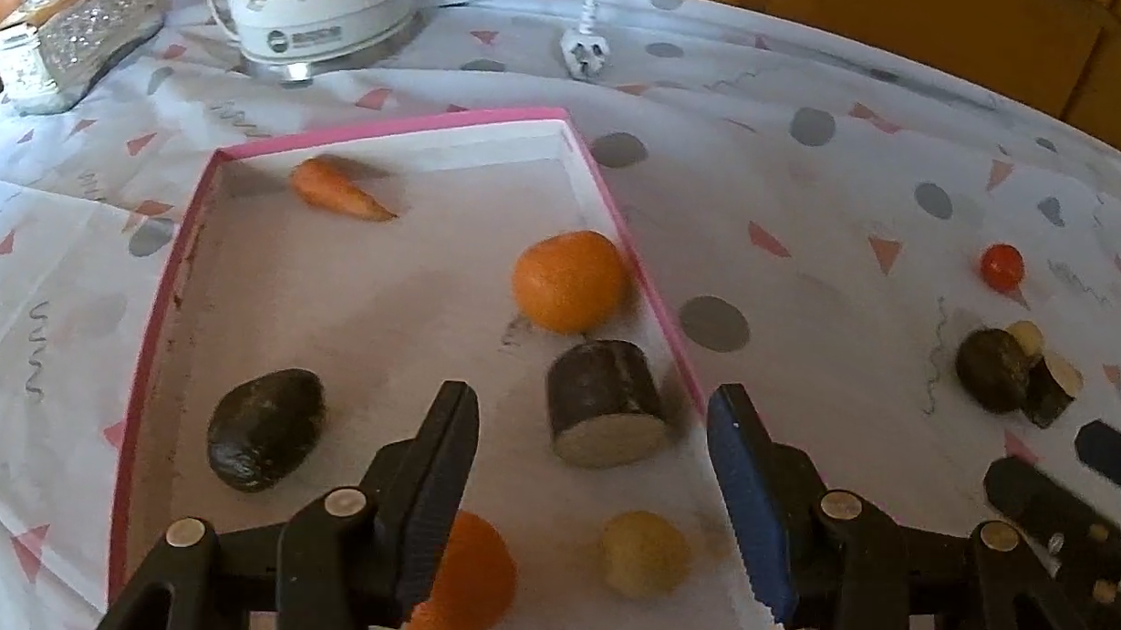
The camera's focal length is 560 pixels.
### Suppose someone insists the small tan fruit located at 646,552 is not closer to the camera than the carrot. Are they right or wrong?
wrong

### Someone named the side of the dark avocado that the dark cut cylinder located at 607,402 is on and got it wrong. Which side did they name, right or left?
left

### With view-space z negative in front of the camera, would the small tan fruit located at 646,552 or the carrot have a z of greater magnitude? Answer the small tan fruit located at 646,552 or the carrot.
the carrot

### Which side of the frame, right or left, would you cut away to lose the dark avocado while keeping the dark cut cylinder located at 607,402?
left

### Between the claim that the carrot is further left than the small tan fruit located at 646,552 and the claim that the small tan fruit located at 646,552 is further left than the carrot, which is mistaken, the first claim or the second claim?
the second claim

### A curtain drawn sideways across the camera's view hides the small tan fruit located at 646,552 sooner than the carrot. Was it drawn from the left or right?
right

